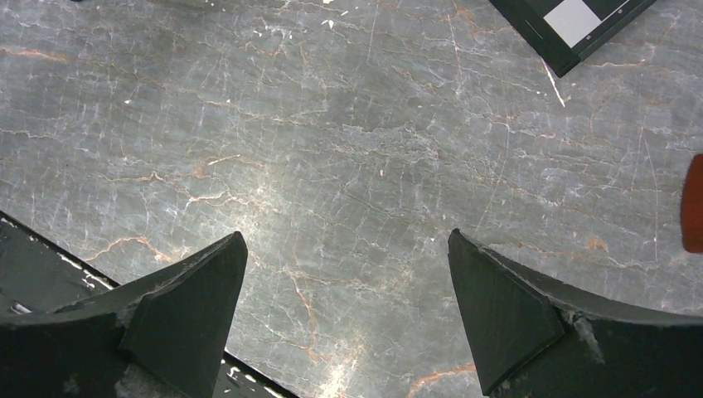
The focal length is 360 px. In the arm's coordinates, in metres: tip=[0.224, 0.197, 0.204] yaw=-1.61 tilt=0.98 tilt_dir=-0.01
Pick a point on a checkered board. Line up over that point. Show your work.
Checkered board: at (580, 21)
Spot straight below the gripper: (358, 236)
Error right in the picture ≈ 0.195 m
Error up in the picture ≈ 0.187 m
Picture right, in the arm's axes = (cos(yaw), sin(yaw)) = (cos(-1.61), sin(-1.61)) = (-0.039, -0.999)
Picture up, in the arm's axes = (-sin(yaw), cos(yaw)) = (0.999, -0.039)
Move = error right · picture right + error up · picture up = 0.195 · (-0.039, -0.999) + 0.187 · (0.999, -0.039) = (0.179, -0.202) m
New position = tip + move = (0.224, 0.197) + (0.179, -0.202) = (0.403, -0.005) m
Distance to move = √(0.179² + (-0.202)²) = 0.270 m
Lined up already (within 0.02 m)? 0.270 ≥ 0.02, so no
